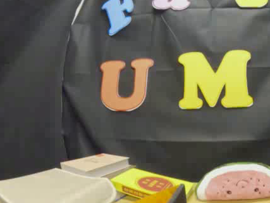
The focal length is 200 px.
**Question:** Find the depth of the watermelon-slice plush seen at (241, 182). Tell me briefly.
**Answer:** The distance from the camera to the watermelon-slice plush seen at (241, 182) is 526 mm.

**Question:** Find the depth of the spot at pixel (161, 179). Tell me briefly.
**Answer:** The distance from the camera to the spot at pixel (161, 179) is 709 mm.

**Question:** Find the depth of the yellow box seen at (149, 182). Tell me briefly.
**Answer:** The distance from the camera to the yellow box seen at (149, 182) is 681 mm.

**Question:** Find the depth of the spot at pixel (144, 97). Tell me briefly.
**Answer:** The distance from the camera to the spot at pixel (144, 97) is 1069 mm.

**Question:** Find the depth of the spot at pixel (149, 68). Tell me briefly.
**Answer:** The distance from the camera to the spot at pixel (149, 68) is 1081 mm.

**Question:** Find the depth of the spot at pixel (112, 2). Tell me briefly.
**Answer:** The distance from the camera to the spot at pixel (112, 2) is 1279 mm.

